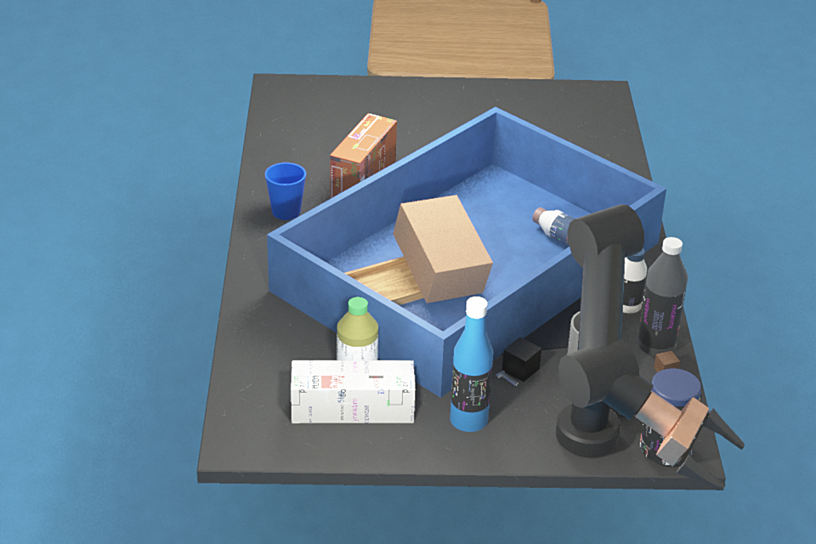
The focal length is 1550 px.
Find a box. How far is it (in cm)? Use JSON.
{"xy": [353, 391], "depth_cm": 238.7}
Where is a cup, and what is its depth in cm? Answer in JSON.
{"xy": [286, 189], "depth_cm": 281.6}
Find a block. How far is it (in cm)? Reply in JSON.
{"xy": [666, 361], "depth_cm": 252.4}
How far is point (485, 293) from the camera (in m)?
2.700
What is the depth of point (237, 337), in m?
2.588
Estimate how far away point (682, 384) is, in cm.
231.5
